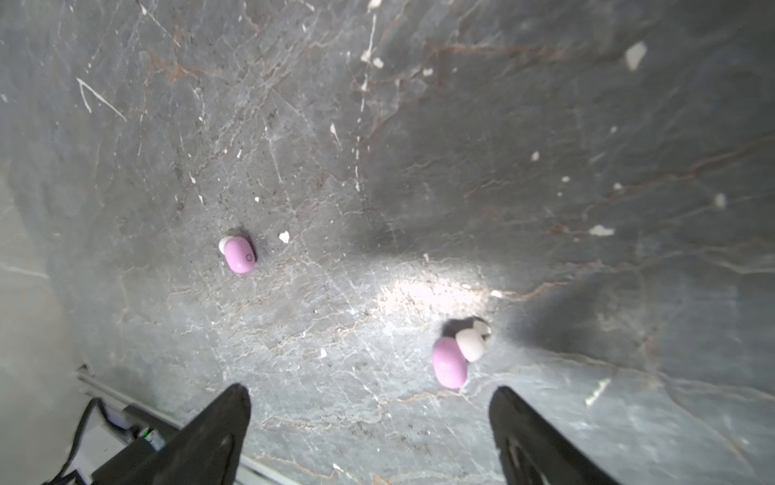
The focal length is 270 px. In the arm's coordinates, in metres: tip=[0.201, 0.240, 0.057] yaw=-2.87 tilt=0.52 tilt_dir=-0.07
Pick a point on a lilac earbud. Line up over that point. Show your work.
Lilac earbud: pixel (235, 248)
Where the gripper would land: (413, 325)
Error right in the picture: about -0.110 m
Error up in the picture: about 0.025 m
Picture right, in the arm's axes = (cos(yaw), sin(yaw)) = (cos(-2.87), sin(-2.87)) = (-0.963, -0.268)
Picture up, in the arm's axes = (-sin(yaw), cos(yaw)) = (0.268, -0.963)
Move = error right * picture right + error up * picture up = -0.110 * (-0.963, -0.268) + 0.025 * (0.268, -0.963) = (0.113, 0.005) m
New position = tip + move = (0.201, 0.240) + (0.113, 0.005) = (0.314, 0.245) m
Distance to move = sqrt(0.113^2 + 0.005^2) = 0.113 m
Lined up to begin with (within 0.02 m)? 0.113 >= 0.02, so no
